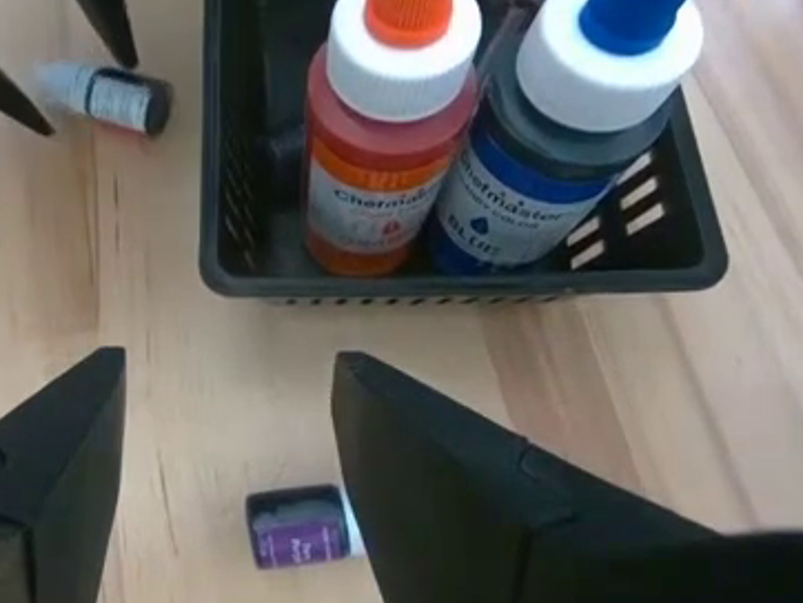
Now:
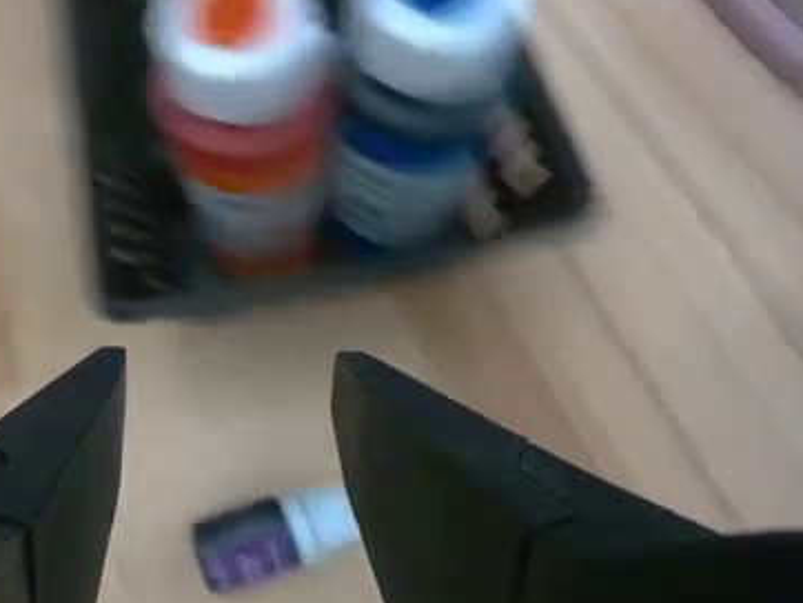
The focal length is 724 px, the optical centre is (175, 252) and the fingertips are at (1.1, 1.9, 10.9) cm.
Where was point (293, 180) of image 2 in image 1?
[414, 184]
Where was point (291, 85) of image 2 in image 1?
[439, 89]
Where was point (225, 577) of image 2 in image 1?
[274, 555]
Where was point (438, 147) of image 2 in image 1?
[569, 176]
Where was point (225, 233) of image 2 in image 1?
[329, 223]
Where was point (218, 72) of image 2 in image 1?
[369, 63]
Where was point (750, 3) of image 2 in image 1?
out of view
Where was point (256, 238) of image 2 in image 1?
[360, 233]
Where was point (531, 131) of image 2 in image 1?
[657, 172]
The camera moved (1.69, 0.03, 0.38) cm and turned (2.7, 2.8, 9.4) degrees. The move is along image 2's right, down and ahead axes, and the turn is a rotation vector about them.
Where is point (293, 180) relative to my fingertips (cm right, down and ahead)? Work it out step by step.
Match in image 1: (414, 184)
Lens distortion: small
Without the rotation = (414, 184) rotated by (-2.7, -2.8, -9.4) degrees = (363, 184)
Disparity in x = 363 − 293 = 70 px
Pixels from centre = 363 − 175 = 188 px
Depth = (focal length × move right − pixels from centre × move ahead) ÷ disparity = (724 × 1.69 − 188 × 0.38) ÷ 70 = (1223.56 − 71.44) ÷ 70 = 1152.12 ÷ 70 = 16.5 cm
Right of the camera = (x − centre x) × depth ÷ focal length = (293 − 175) × 16.5 ÷ 724 = 2.7 cm
Down from the camera = (y − centre y) × depth ÷ focal length = (180 − 252) × 16.5 ÷ 724 = -1.6 cm
From the fingertips = (right, down, depth) − fingertips = (2.7, -1.6, 16.5) − (1.1, 1.9, 10.9) = (1.6, -3.5, 5.6) cm
Between the fingers? no
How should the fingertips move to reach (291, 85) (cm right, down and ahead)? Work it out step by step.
Match in image 1: (439, 89)
Lens distortion: small
Without the rotation = (439, 89) rotated by (-2.7, -2.8, -9.4) degrees = (371, 90)
Disparity in x = 371 − 291 = 80 px
Pixels from centre = 371 − 175 = 196 px
Depth = (focal length × move right − pixels from centre × move ahead) ÷ disparity = (724 × 1.69 − 196 × 0.38) ÷ 80 = (1223.56 − 74.48) ÷ 80 = 1149.08 ÷ 80 = 14.4 cm
Right of the camera = (x − centre x) × depth ÷ focal length = (291 − 175) × 14.4 ÷ 724 = 2.3 cm
Down from the camera = (y − centre y) × depth ÷ focal length = (85 − 252) × 14.4 ÷ 724 = -3.3 cm
From the fingertips = (right, down, depth) − fingertips = (2.3, -3.3, 14.4) − (1.1, 1.9, 10.9) = (1.2, -5.2, 3.5) cm
Between the fingers? no
